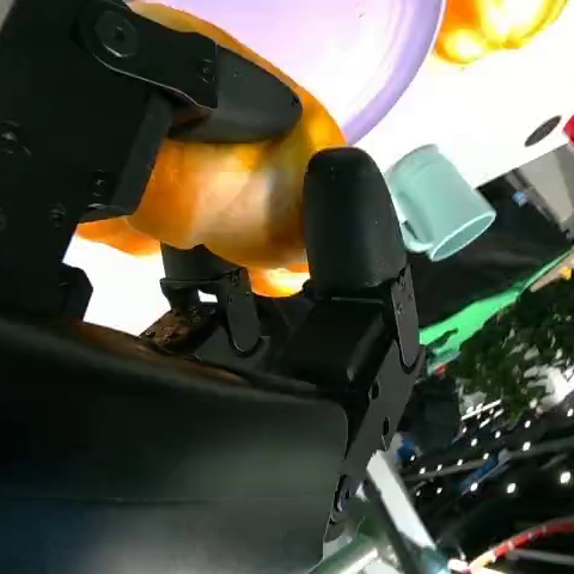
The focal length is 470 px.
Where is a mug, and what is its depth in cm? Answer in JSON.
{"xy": [440, 203], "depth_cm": 44.8}
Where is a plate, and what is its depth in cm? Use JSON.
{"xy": [333, 48], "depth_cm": 28.5}
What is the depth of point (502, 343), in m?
4.298
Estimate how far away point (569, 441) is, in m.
4.672
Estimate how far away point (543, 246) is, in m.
1.093
